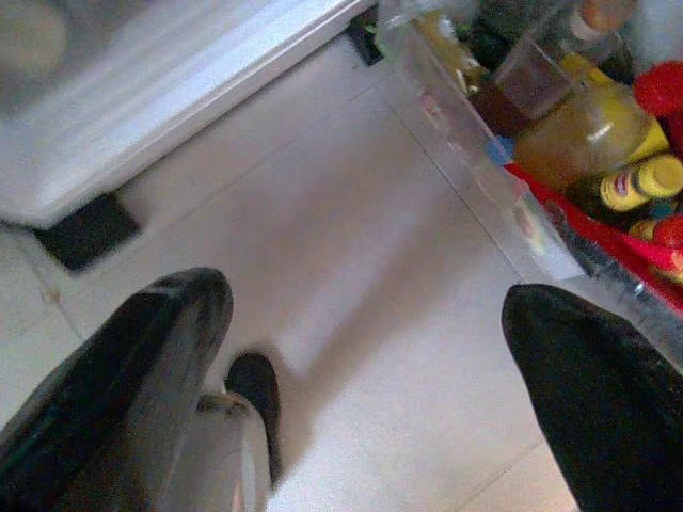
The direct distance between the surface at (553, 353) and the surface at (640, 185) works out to 35.9 cm.
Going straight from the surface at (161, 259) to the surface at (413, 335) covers 38.2 cm.
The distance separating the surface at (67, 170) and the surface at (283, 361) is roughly 37.9 cm.
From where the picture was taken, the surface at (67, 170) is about 53.6 cm away.
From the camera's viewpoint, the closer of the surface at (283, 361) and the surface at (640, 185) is the surface at (640, 185).
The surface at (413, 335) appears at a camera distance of 63.5 cm.
